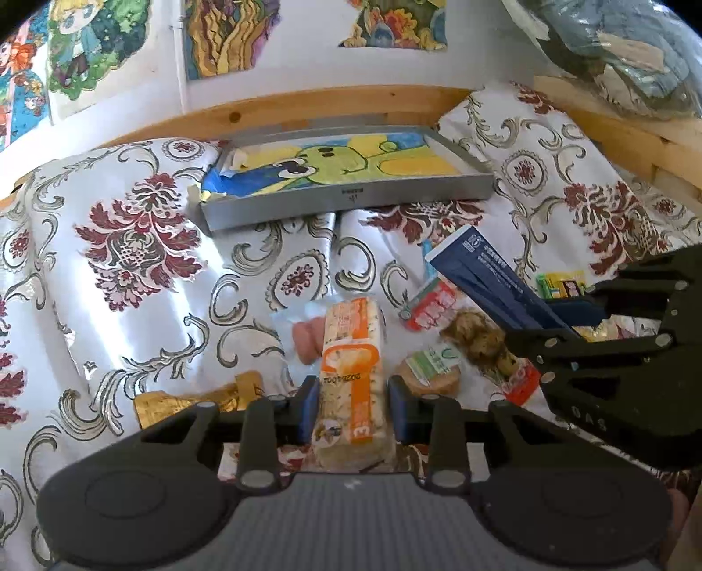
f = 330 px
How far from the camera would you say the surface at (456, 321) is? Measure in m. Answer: approx. 0.293 m
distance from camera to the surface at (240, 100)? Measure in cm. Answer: approx. 45.7 cm
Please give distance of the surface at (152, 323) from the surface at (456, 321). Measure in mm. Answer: approx. 282 mm
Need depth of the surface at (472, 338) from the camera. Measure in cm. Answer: approx. 27.1 cm
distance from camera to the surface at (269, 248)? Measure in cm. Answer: approx. 35.4 cm
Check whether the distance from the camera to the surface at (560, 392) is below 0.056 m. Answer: no
